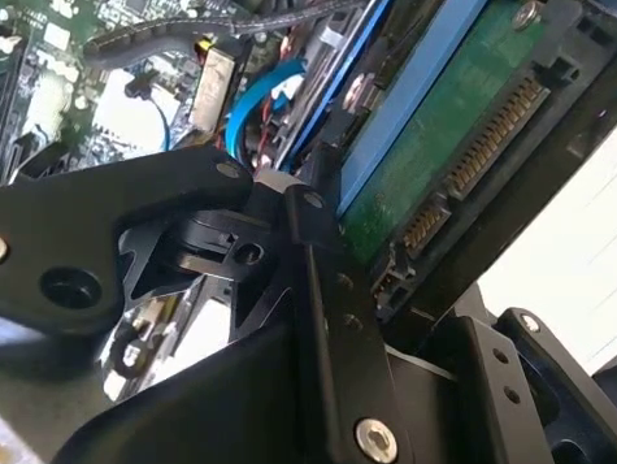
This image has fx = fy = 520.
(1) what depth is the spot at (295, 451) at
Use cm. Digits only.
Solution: 6.9
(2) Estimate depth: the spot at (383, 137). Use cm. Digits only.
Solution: 12.5
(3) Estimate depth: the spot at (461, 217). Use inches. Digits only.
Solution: 3.9
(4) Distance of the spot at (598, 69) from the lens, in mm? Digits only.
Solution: 79
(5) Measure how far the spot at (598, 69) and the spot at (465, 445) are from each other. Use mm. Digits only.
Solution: 64
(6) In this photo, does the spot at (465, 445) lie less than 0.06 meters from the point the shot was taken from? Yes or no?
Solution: no
